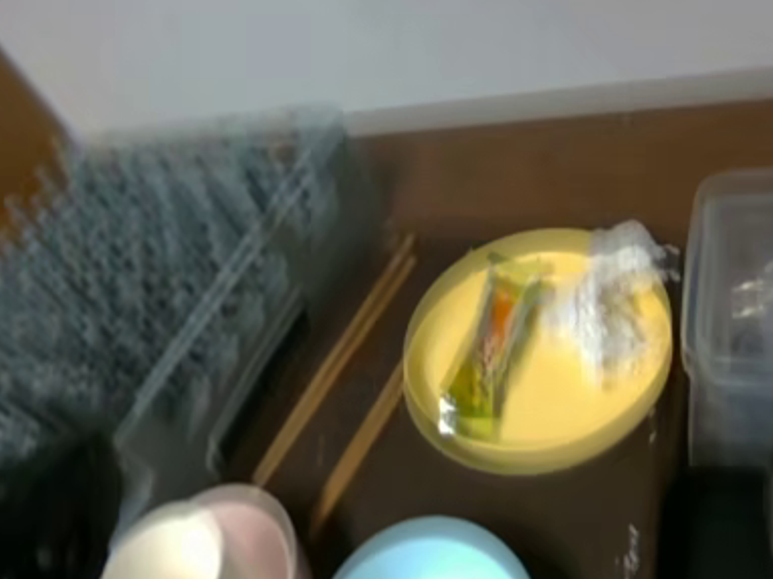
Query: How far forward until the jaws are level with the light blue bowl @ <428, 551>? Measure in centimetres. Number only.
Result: 17.6
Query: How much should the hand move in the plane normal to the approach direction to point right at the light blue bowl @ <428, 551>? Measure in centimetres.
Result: 0.4 to the left and 22.1 down
